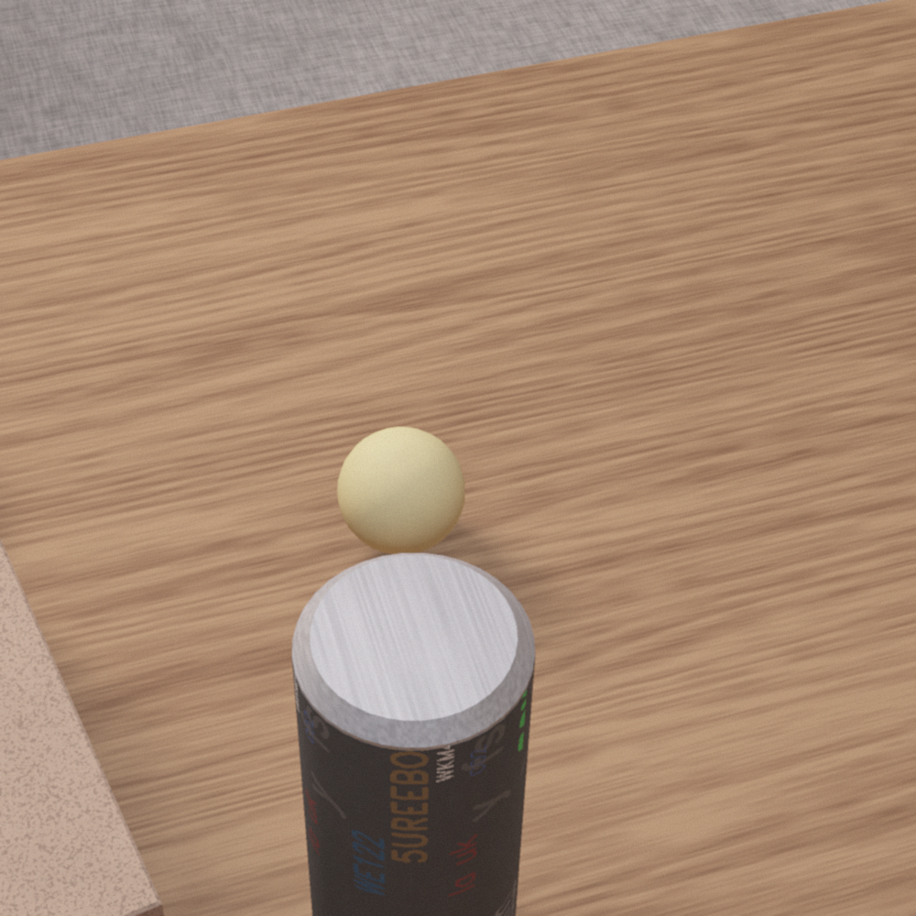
Query: What is the depth value of the ball at (401, 490)? Answer in a sentence.
Result: The range from the camera to the ball at (401, 490) is 57.6 centimetres.
Query: In this picture, how far from the camera is the surface at (298, 8)? Answer in a sentence.
Result: Judging by eye, the surface at (298, 8) is 222.3 centimetres from the camera.
Query: How far back from the lens is the surface at (441, 801)? Answer in a sentence.
Result: The camera is separated from the surface at (441, 801) by 41.6 centimetres.
Query: Calculate the distance from the ball at (401, 490) to the can at (413, 738). Answer in a sentence.
Result: The ball at (401, 490) and the can at (413, 738) sit about 18.3 centimetres from each other.
Query: Which sits in front relative to the camera, the surface at (188, 376) or the can at (413, 738)? Answer in a sentence.
Result: Measured from the camera, the closer of the surface at (188, 376) and the can at (413, 738) is the can at (413, 738).
Query: How far is the surface at (422, 750) from me, looking through this camera? Answer in a sentence.
Result: The surface at (422, 750) is at a depth of 40.0 centimetres.
Query: Which lies at the greater depth: the surface at (837, 490) or the surface at (480, 625)? Answer in a sentence.
Result: Of the surface at (837, 490) and the surface at (480, 625), the one sitting further away is the surface at (837, 490).
